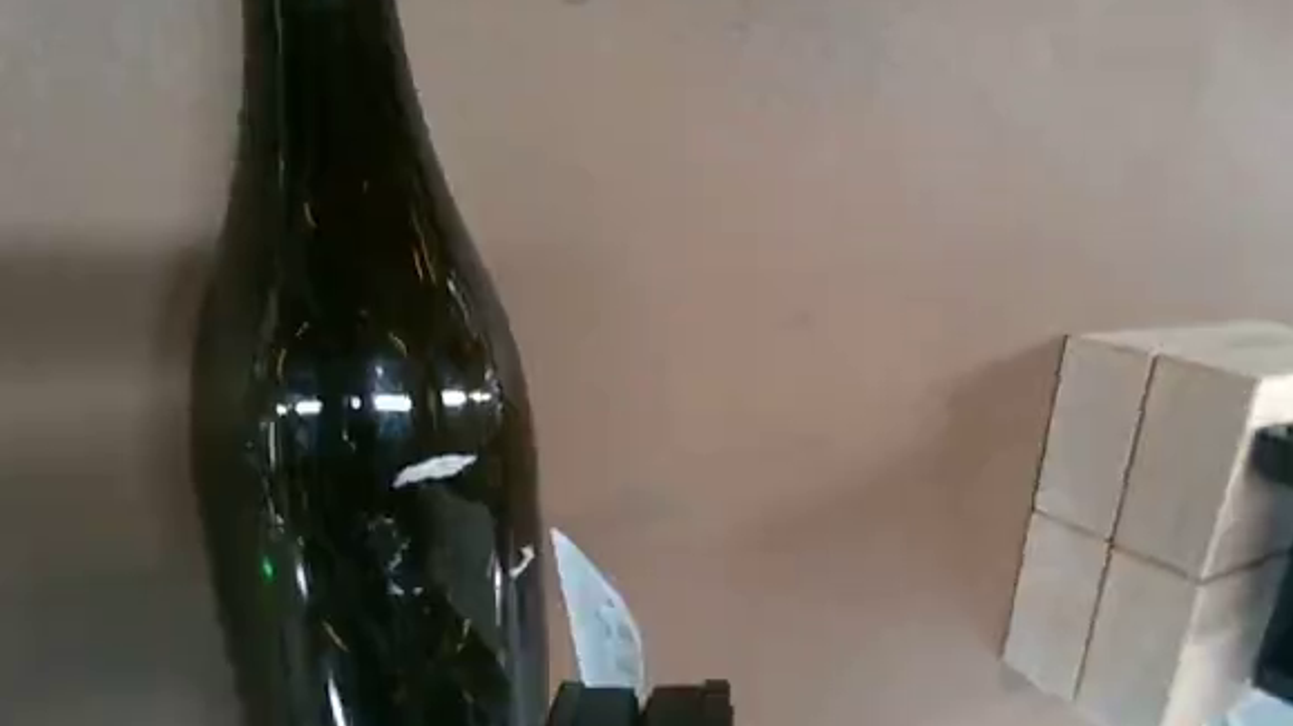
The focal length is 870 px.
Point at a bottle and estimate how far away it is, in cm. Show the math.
Location: (362, 434)
Endpoints: (196, 381), (517, 359)
Apparent size = √((517 - 196)² + (381 - 359)²) = 322 px
True size ≈ 7.4 cm
Depth = focal length · true size / apparent size = 870 · 7.4 / 322 = 20.0 cm
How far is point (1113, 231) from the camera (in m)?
0.445
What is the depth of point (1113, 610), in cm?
44.5
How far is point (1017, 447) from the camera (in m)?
0.456
